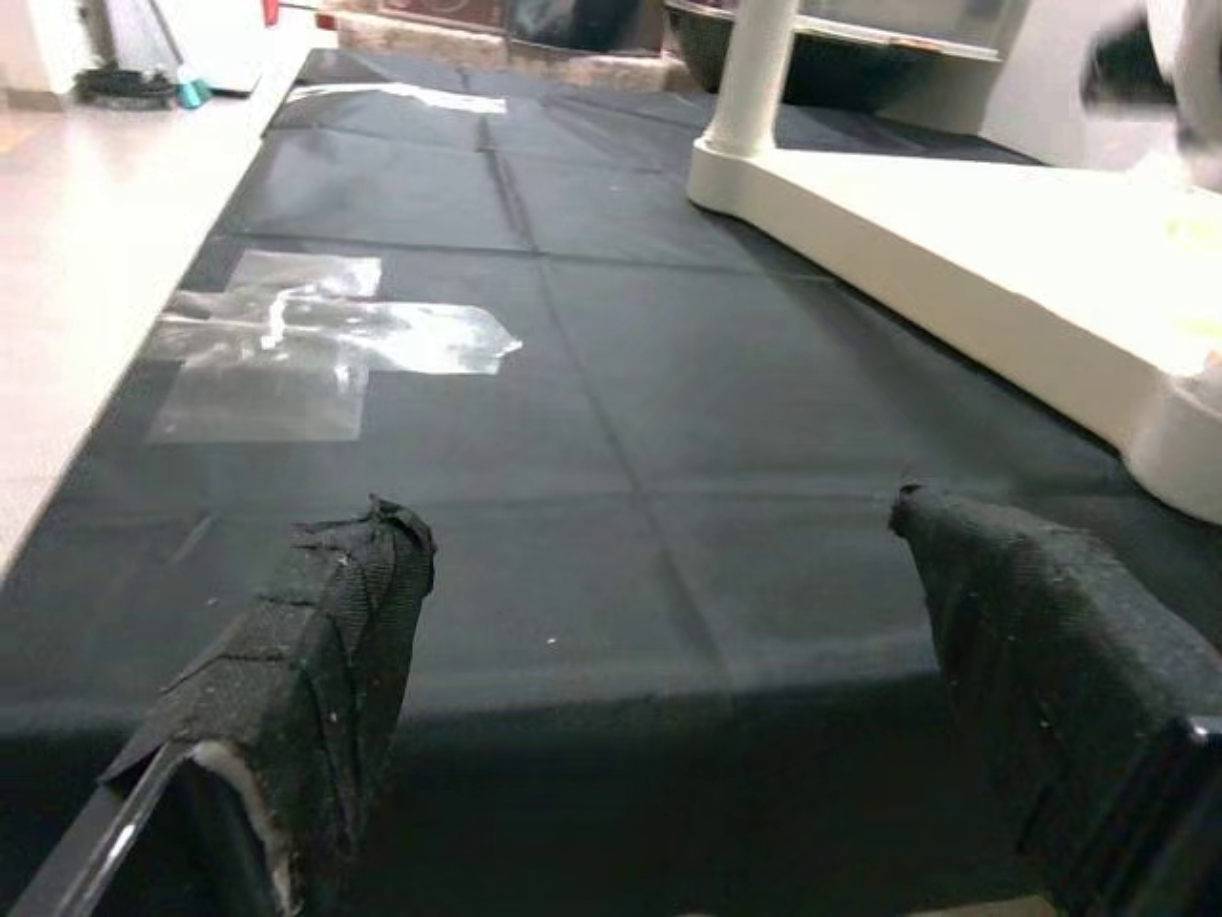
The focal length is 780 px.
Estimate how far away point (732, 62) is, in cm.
47.8
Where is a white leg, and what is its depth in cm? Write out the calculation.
Position in the image: (739, 132)
Edges: (726, 70), (783, 81)
Size in the image = sqrt((783 - 726)^2 + (81 - 70)^2) = 58 px
Physical size: about 3.6 cm
Distance = focal length * physical size / size in the image = 780 * 3.6 / 58 = 48.4 cm
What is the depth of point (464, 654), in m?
0.17
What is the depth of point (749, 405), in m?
0.29
